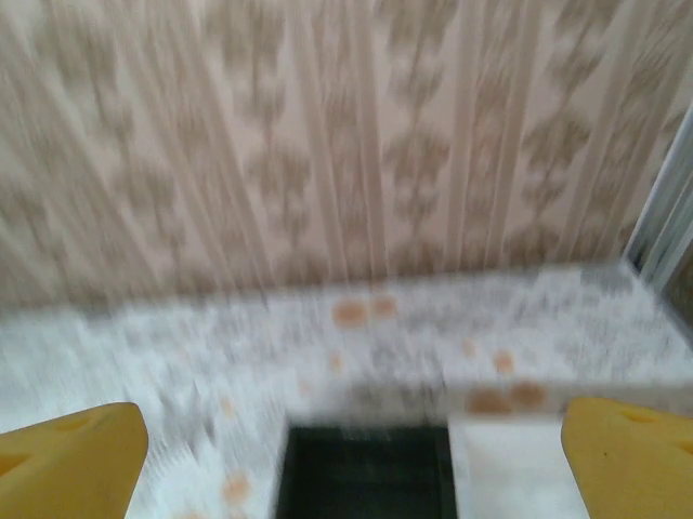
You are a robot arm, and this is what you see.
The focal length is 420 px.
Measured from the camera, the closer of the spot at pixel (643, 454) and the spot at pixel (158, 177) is the spot at pixel (643, 454).
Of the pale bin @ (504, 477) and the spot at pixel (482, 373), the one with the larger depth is the spot at pixel (482, 373).
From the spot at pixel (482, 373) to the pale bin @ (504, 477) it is 98 mm.
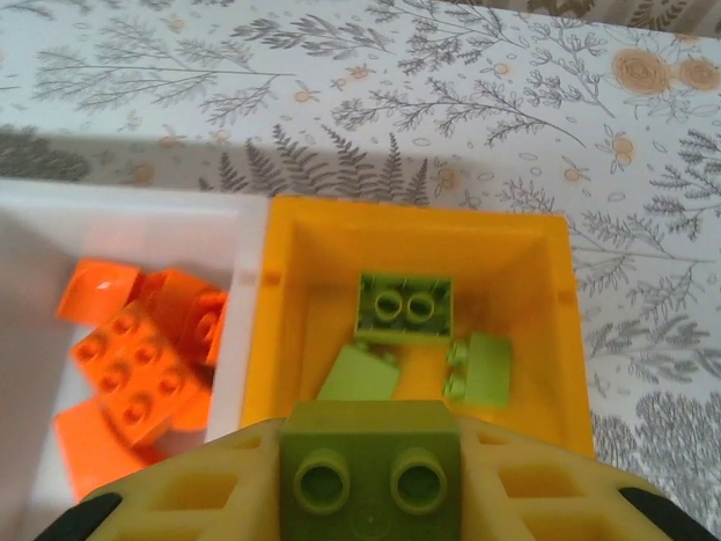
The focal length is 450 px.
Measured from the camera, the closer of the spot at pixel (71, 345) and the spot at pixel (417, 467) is the spot at pixel (417, 467).
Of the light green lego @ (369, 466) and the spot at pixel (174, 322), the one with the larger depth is the spot at pixel (174, 322).
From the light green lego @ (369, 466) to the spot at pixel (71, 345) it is 218 mm.
